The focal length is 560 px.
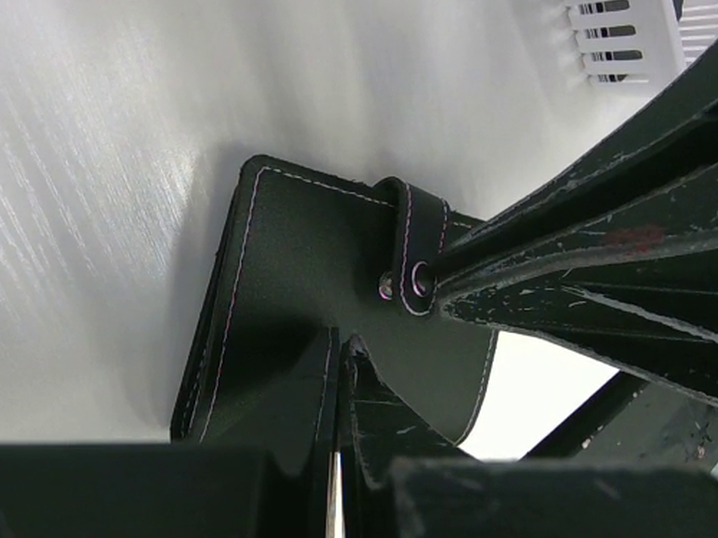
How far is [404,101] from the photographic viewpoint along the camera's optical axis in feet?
0.569

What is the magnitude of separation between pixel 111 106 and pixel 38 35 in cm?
1.9

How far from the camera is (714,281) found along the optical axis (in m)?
0.123

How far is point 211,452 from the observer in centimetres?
3.4

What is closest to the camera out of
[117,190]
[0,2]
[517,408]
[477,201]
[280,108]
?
[0,2]

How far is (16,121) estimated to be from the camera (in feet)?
0.368

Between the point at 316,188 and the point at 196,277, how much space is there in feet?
0.127

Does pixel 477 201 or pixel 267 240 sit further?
pixel 477 201

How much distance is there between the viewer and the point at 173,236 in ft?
0.449

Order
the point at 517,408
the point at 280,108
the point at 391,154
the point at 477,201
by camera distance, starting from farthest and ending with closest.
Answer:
the point at 517,408
the point at 477,201
the point at 391,154
the point at 280,108

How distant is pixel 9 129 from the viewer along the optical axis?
112 mm

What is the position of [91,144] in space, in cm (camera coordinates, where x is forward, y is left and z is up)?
(12.2, 6.0, 2.8)

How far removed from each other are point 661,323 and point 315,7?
119 millimetres

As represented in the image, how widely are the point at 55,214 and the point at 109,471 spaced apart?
104mm

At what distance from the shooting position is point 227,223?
0.142 m

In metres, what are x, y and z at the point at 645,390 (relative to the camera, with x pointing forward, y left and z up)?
(0.308, -0.155, -0.066)

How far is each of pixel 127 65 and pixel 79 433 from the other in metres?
0.088

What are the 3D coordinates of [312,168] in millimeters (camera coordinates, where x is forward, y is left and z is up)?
(158, 13, 28)

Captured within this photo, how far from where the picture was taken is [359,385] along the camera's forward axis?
104 millimetres

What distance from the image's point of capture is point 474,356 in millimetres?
190

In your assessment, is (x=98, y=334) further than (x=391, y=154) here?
No

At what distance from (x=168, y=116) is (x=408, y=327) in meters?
0.090
